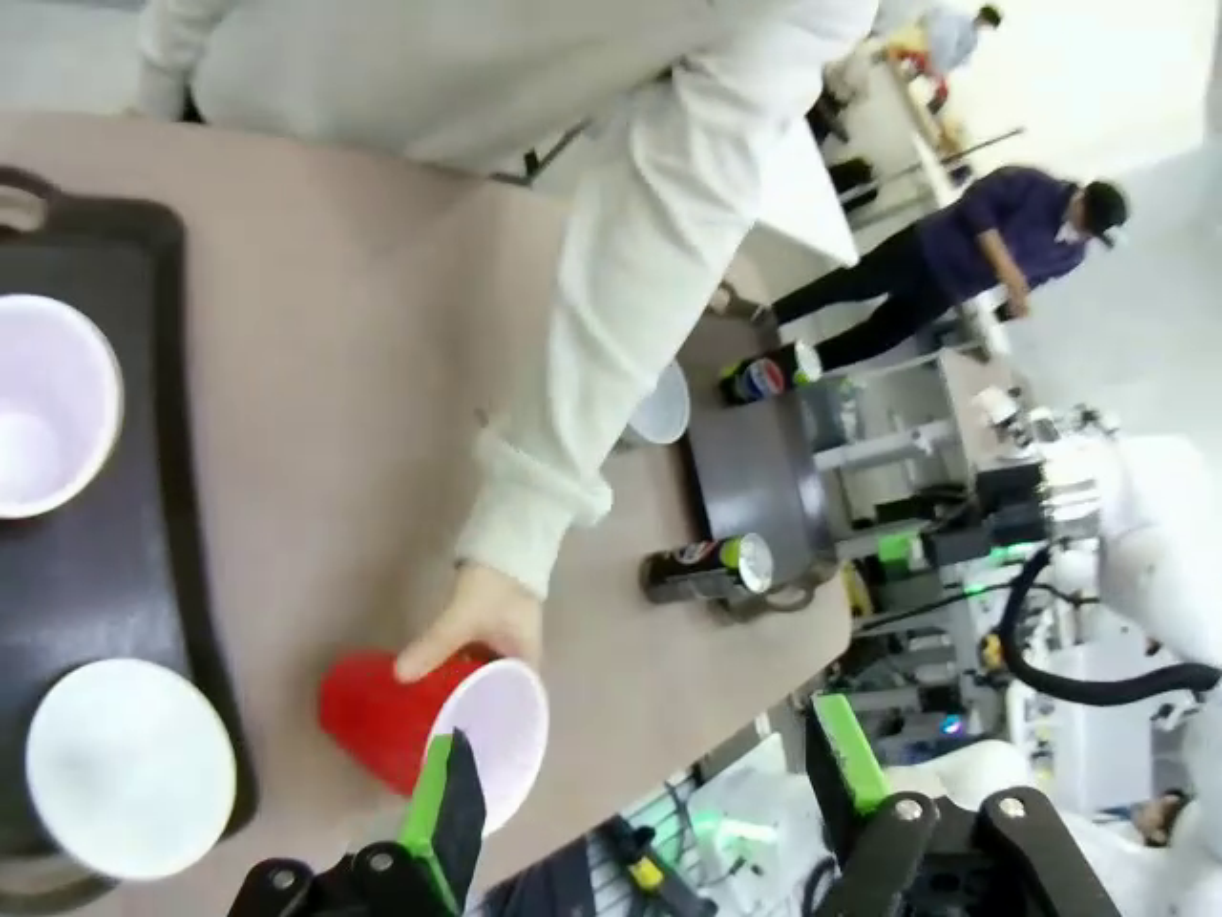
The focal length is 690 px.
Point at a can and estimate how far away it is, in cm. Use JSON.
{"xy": [728, 568], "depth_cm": 67.9}
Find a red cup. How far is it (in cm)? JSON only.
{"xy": [379, 717], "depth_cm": 37.2}
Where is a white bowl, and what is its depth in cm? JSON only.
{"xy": [659, 419], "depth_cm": 76.3}
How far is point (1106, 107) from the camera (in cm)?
323.0
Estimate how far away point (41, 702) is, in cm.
27.5
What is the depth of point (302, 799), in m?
0.40
